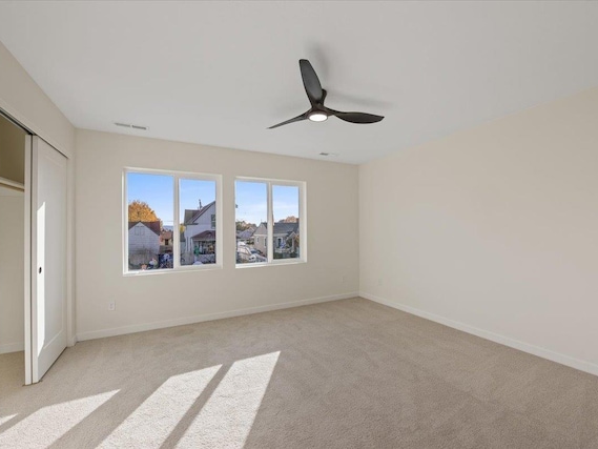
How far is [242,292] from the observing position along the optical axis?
4531mm

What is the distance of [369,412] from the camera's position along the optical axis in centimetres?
213

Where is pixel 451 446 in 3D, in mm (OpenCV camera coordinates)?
(939, 1366, 1798)

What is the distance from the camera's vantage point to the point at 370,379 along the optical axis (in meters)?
2.59

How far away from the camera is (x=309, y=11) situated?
171cm

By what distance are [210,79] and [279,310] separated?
11.4 feet

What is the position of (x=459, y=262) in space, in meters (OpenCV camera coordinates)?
(2.12, 0.50, 3.84)

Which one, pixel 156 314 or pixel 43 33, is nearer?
pixel 43 33

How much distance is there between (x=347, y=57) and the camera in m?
2.16

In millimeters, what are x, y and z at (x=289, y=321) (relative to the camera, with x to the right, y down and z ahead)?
(-133, 1386, 4213)

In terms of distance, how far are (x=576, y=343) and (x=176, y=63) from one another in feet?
14.1

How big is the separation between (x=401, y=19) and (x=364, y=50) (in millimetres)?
346

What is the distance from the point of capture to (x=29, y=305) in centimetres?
255

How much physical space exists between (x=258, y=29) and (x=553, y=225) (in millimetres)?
3253

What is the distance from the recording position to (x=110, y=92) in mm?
2683

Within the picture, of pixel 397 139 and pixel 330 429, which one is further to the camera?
pixel 397 139

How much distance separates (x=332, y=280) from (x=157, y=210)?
10.2 ft

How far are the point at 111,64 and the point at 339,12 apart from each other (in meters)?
1.75

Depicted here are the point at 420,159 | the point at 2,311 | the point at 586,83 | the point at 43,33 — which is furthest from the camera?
the point at 420,159

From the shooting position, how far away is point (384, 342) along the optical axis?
342cm

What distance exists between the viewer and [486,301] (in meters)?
3.52

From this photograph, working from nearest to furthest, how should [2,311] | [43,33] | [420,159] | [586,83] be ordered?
[43,33], [586,83], [2,311], [420,159]

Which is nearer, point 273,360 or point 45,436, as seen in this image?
point 45,436
